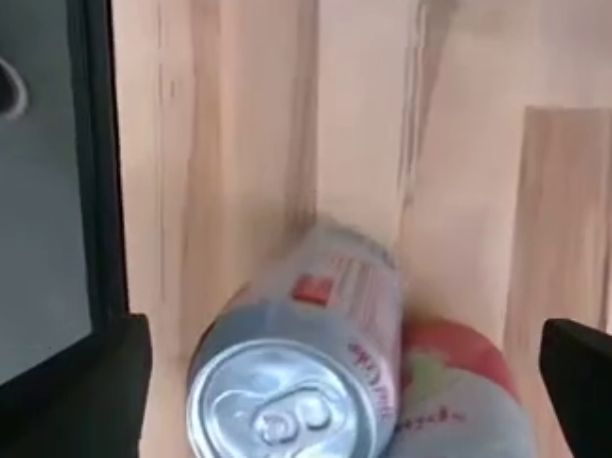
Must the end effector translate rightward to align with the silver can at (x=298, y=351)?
No

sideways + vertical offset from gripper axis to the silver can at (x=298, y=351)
Left by 0.5in and down by 1.4in

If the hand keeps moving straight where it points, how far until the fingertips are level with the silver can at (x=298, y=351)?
2.1in

